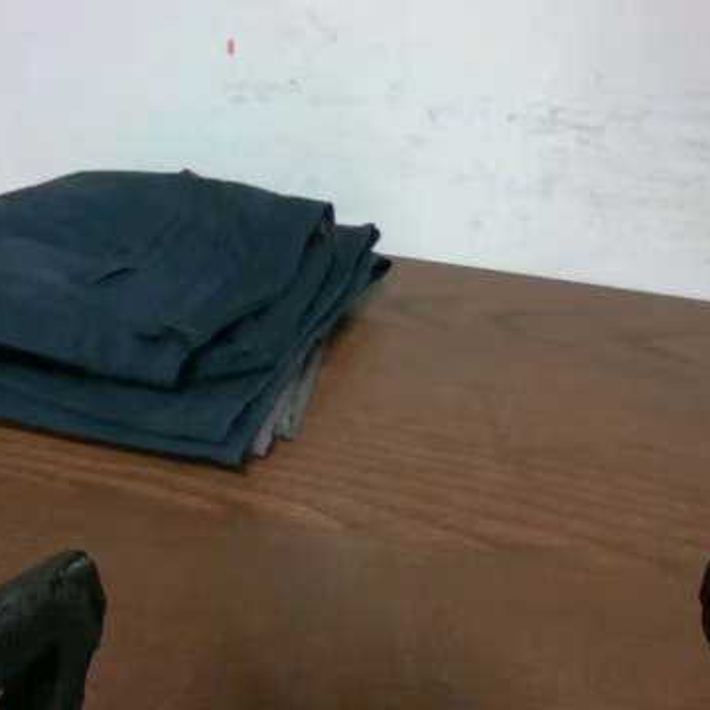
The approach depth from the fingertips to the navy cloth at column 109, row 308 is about 0.26 meters.
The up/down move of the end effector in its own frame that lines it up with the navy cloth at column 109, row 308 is 0.06 meters down.
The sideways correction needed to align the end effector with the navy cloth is 0.16 meters to the left.
